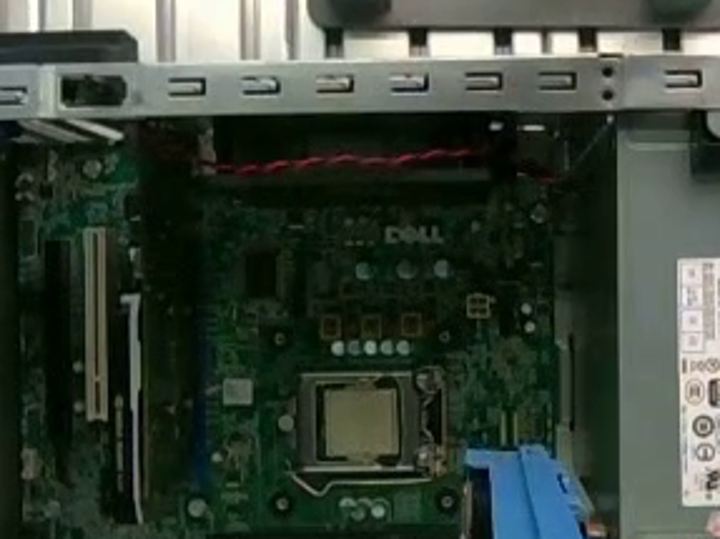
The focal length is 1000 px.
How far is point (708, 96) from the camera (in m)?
0.297
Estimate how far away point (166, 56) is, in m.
0.462
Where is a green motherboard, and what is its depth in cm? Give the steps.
Position in the image: (267, 362)
Opposite edges: (23, 402), (555, 396)
Span in pixels = sqrt((555 - 23)^2 + (402 - 396)^2) = 532 px
True span ≈ 24.2 cm
Depth = focal length * true span / span in pixels = 1000 * 24.2 / 532 = 45.5 cm
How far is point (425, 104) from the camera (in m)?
0.295
